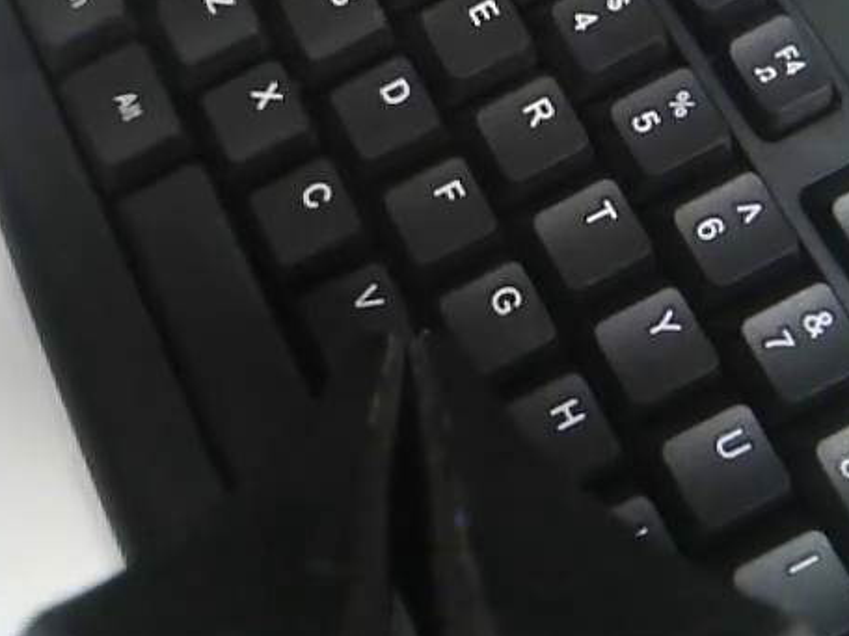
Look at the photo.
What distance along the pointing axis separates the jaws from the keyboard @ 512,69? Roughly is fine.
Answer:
4 cm
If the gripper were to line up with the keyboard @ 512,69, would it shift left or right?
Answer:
Right
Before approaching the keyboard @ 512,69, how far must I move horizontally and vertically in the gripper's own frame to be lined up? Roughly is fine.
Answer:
Right 2 cm; up 4 cm
